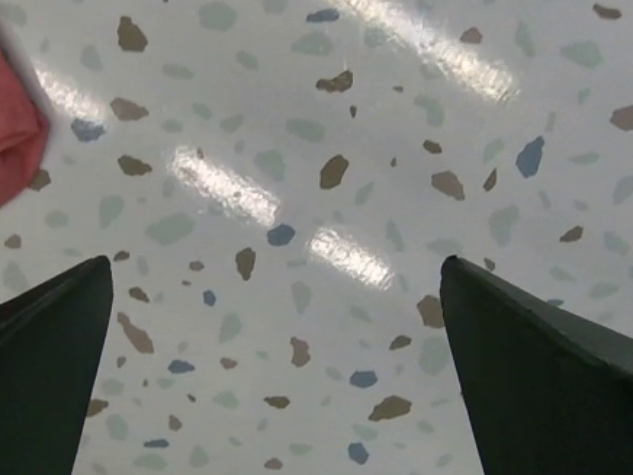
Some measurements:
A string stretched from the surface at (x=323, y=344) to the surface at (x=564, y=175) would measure 16.1 cm.
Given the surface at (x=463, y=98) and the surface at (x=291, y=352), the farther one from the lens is the surface at (x=291, y=352).
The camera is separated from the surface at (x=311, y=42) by 28.6 cm.
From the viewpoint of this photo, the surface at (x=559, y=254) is 31.8 cm away.
